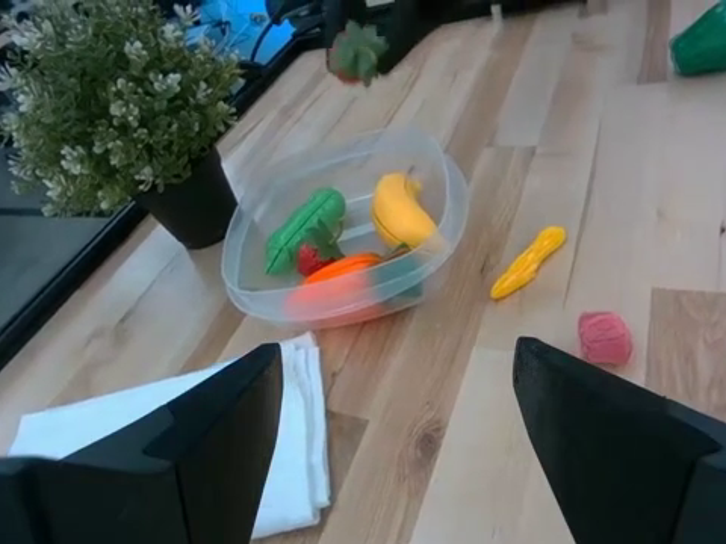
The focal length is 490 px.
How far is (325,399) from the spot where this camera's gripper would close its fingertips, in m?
0.204

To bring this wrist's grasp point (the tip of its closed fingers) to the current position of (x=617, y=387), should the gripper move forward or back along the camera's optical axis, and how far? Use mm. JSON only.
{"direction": "back", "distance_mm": 30}

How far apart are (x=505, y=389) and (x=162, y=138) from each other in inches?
11.39

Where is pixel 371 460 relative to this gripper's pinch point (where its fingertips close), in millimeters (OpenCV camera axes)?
(-3, 83, 157)

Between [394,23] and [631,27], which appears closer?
[394,23]

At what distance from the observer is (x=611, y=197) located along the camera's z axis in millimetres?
342

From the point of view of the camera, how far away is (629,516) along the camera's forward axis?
0.069 metres

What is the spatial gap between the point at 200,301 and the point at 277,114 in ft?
1.067

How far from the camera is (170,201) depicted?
417 mm

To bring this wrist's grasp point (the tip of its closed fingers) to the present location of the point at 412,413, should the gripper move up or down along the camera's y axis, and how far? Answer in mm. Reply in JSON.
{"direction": "down", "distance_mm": 60}

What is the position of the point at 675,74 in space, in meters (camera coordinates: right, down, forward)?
(0.262, -0.165, 0.416)

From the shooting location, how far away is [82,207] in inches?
13.80

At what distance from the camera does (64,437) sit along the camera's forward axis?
343 mm

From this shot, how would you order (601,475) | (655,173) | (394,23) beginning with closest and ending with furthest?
(601,475), (394,23), (655,173)

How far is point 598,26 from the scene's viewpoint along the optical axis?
1.709 ft

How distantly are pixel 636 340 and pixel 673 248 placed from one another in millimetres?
73

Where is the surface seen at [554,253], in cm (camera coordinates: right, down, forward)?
(12.5, -1.2, 32.5)

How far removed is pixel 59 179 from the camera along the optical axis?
337 mm

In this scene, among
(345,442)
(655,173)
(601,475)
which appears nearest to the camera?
(601,475)

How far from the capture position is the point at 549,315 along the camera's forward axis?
0.963 feet

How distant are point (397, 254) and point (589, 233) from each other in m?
0.129

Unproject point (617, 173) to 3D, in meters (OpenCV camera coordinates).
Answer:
(0.183, -0.071, 0.357)

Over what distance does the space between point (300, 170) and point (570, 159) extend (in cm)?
22.4

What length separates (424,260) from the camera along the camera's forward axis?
0.298 m

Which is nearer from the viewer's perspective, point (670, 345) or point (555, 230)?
point (670, 345)
